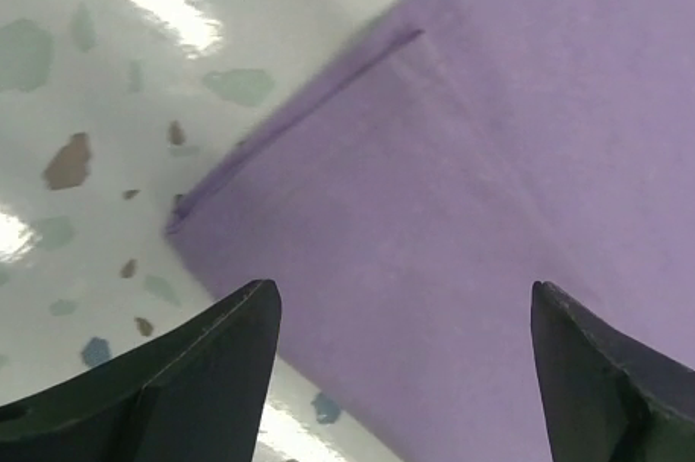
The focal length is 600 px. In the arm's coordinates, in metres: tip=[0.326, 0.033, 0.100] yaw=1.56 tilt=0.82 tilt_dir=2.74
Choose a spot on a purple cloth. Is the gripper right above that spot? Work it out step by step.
Purple cloth: pixel (630, 105)
Where the gripper would land: (322, 236)
Error right in the image ≈ 0.148 m
Error up in the image ≈ 0.055 m
Image right, in the arm's axes = (cos(yaw), sin(yaw)) = (cos(1.56), sin(1.56)) = (0.011, 1.000)
Image up, in the arm's axes = (-sin(yaw), cos(yaw)) = (-1.000, 0.011)
Move = error right * image right + error up * image up = 0.148 * (0.011, 1.000) + 0.055 * (-1.000, 0.011) = (-0.053, 0.149) m
Goal = tip + move = (0.326, 0.033) + (-0.053, 0.149) = (0.273, 0.182) m
Length of the move = sqrt((-0.053)^2 + 0.149^2) = 0.158 m
Lined up (within 0.02 m)? 0.158 >= 0.02, so no
